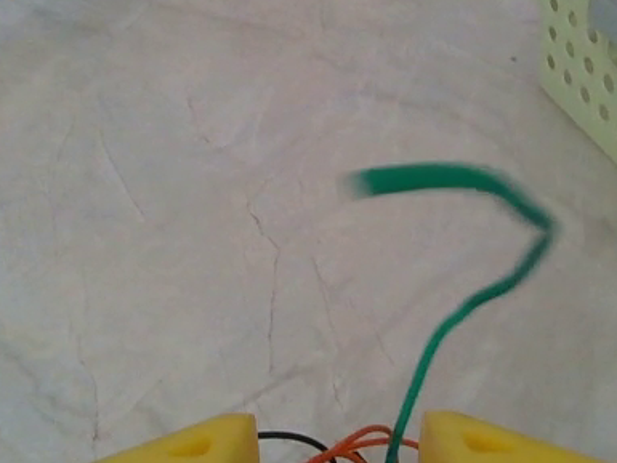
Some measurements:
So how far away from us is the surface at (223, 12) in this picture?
43 centimetres
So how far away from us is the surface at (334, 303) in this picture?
25 centimetres
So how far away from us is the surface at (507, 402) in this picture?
21 centimetres
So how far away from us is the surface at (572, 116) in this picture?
29 centimetres
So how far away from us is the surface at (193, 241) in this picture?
29 centimetres
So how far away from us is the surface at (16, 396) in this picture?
25 centimetres
